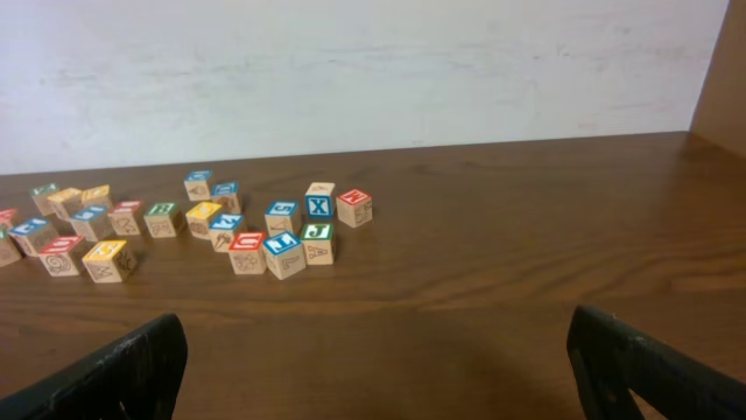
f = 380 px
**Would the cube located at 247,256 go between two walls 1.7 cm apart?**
No

